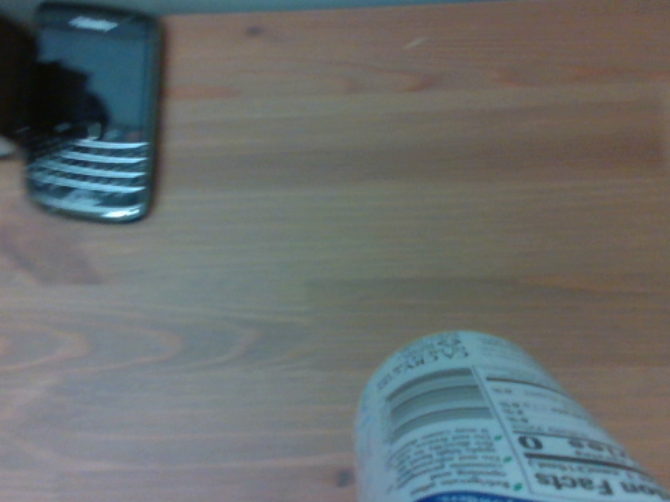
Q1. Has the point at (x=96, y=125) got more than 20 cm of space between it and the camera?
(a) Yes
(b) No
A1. (a)

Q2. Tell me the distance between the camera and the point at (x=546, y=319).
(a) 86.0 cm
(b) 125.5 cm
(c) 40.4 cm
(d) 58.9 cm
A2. (c)

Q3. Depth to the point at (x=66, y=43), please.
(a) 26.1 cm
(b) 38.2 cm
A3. (b)

